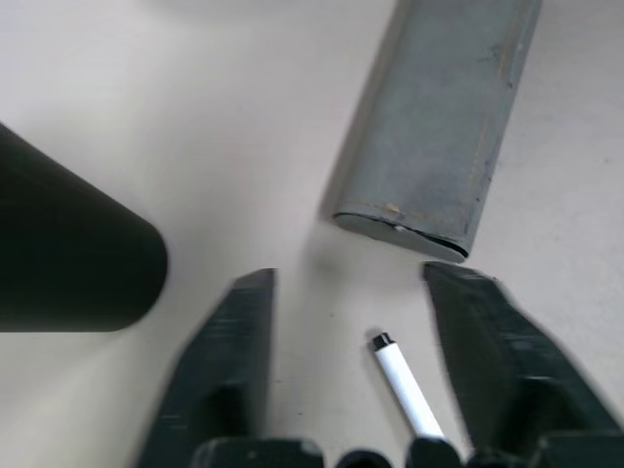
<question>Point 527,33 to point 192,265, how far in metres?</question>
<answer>Roughly 0.192 meters.</answer>
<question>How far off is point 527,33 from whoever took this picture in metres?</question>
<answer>Roughly 0.170 meters from the viewpoint.</answer>
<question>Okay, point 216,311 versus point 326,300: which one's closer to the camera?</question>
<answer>Point 216,311 is nearer.</answer>
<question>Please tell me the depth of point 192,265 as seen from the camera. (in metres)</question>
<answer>Roughly 0.195 meters from the viewpoint.</answer>
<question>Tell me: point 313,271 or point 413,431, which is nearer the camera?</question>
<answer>point 413,431</answer>
